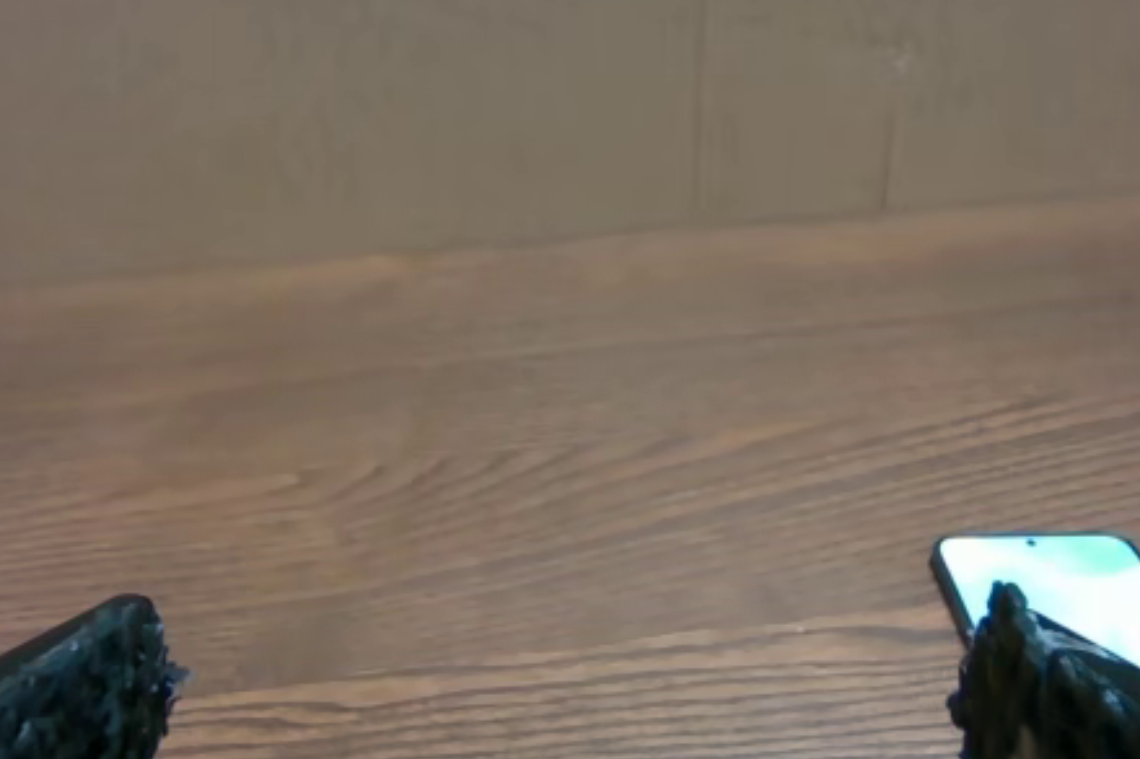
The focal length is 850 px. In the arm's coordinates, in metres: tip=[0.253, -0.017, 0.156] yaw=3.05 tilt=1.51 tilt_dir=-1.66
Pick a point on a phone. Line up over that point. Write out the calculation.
Phone: pixel (1086, 581)
Going straight down, the gripper lands: below the image
Gap right in the image ~ 0.182 m
Gap up in the image ~ 0.158 m
Image right, in the arm's axes = (cos(yaw), sin(yaw)) = (cos(3.05), sin(3.05)) = (-0.996, 0.091)
Image up, in the arm's axes = (-sin(yaw), cos(yaw)) = (-0.091, -0.996)
Move = gap right * image right + gap up * image up = 0.182 * (-0.996, 0.091) + 0.158 * (-0.091, -0.996) = (-0.196, -0.141) m
Target = tip + move = (0.253, -0.017) + (-0.196, -0.141) = (0.057, -0.158) m
Distance to move = sqrt((-0.196)**2 + (-0.141)**2) = 0.241 m
Lined up to begin with (within 0.02 m)? 0.241 >= 0.02, so no
